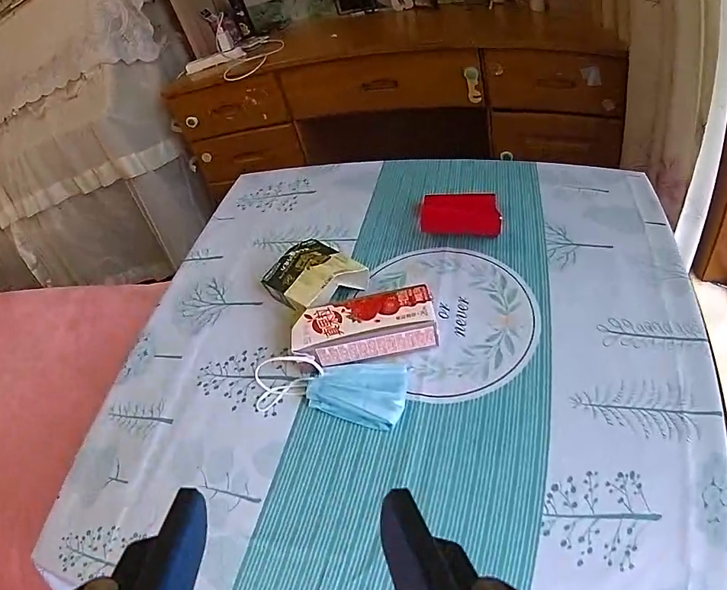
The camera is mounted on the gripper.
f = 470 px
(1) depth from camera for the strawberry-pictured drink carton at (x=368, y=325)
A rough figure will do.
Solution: 427 millimetres
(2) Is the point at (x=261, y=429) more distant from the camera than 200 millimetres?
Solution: yes
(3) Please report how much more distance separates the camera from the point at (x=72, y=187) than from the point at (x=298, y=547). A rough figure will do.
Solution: 962 millimetres
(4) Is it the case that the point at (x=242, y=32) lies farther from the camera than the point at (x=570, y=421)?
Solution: yes
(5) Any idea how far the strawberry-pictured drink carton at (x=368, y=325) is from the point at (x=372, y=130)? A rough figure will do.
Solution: 857 millimetres
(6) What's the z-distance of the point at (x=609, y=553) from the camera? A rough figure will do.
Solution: 283 millimetres
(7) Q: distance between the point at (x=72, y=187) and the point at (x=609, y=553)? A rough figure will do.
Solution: 1618 millimetres
